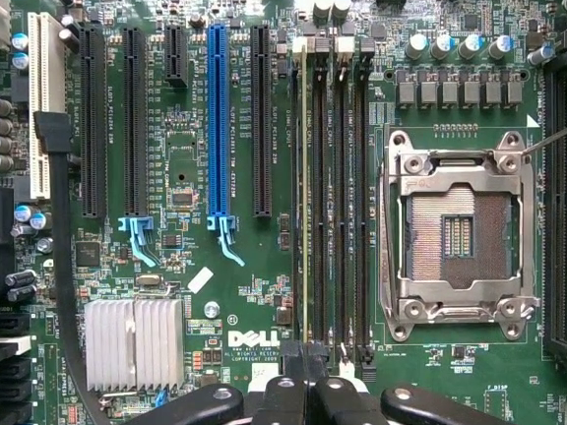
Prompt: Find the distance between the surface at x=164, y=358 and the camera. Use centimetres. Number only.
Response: 17.9

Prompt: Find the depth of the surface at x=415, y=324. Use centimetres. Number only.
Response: 18.9

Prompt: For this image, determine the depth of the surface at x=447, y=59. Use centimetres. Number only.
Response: 19.3

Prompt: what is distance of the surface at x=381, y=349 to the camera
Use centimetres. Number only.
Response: 19.0

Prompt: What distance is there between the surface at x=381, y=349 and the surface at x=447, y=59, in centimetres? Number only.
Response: 14.7

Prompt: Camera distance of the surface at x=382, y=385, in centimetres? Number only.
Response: 18.9

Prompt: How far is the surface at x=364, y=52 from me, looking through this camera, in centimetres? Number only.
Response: 17.4

